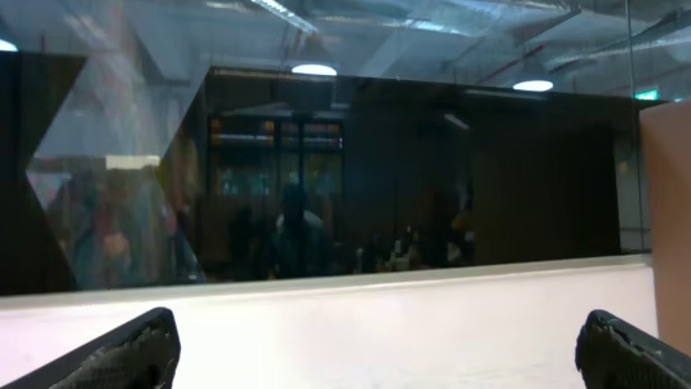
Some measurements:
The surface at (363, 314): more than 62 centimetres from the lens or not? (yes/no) yes
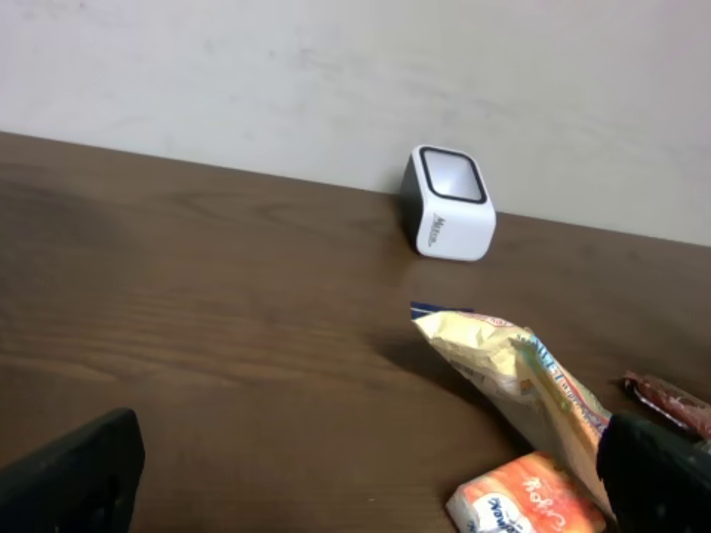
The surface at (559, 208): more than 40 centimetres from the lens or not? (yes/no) yes
